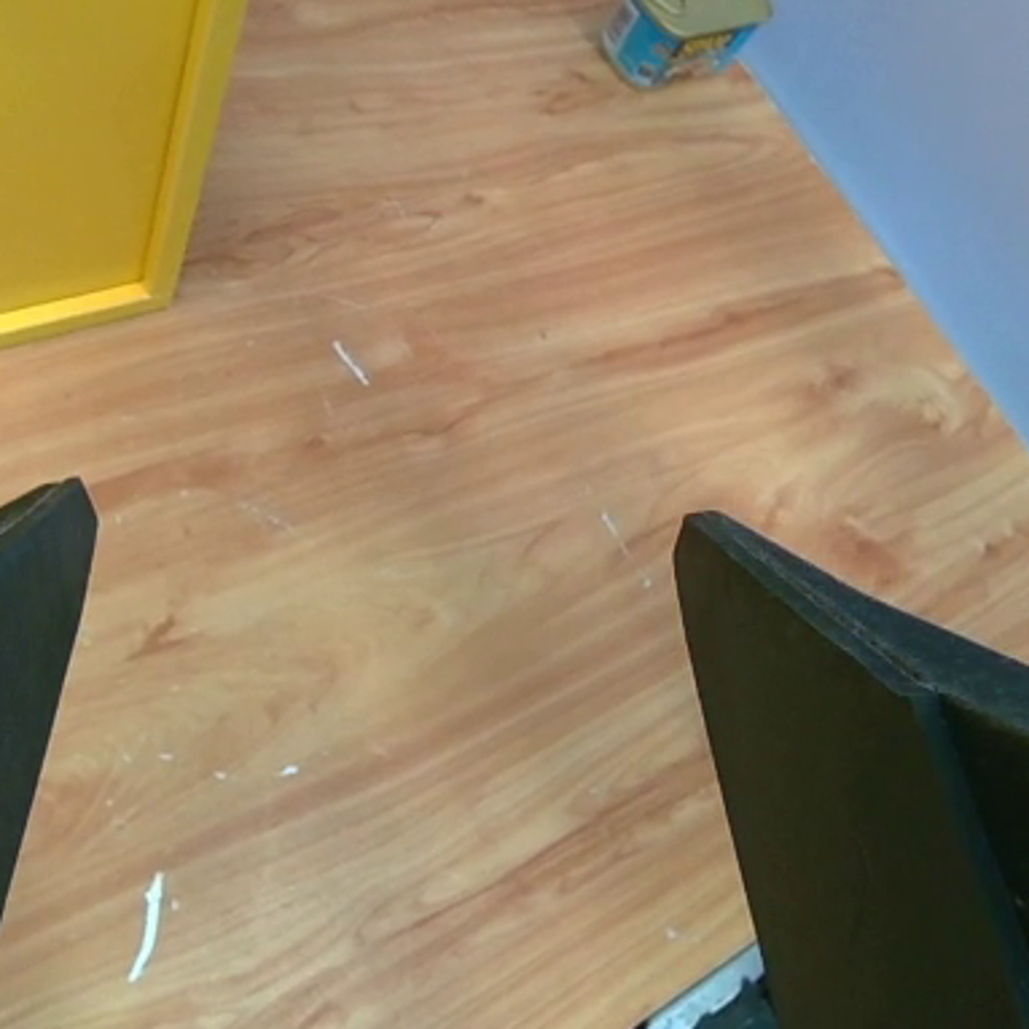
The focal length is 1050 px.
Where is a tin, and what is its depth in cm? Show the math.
Position in the image: (683, 22)
Endpoints: (601, 42), (768, 0)
Size in pixels = √((768 - 601)² + (42 - 0)²) = 172 px
Real size ≈ 11.3 cm
Depth = focal length · real size / size in pixels = 1050 · 11.3 / 172 = 69.0 cm
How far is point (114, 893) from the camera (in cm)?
35.8
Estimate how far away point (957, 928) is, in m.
0.076
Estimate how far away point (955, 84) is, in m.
0.661
